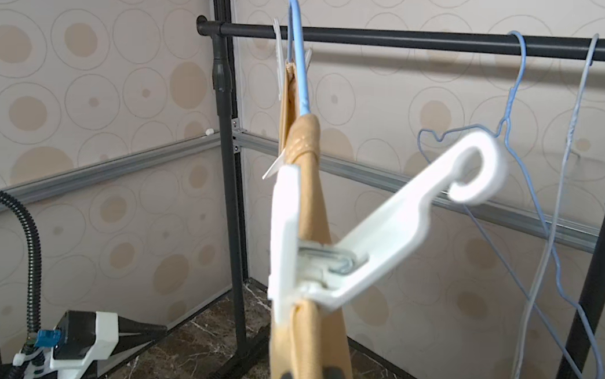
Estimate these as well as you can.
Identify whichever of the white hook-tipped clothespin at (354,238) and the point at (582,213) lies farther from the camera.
the point at (582,213)
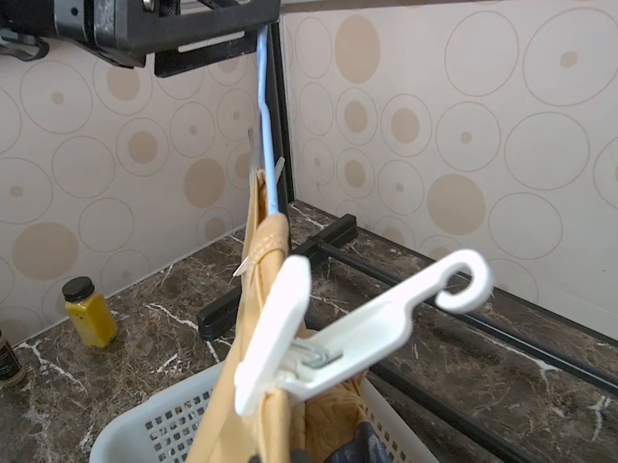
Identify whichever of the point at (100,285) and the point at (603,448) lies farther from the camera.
the point at (100,285)
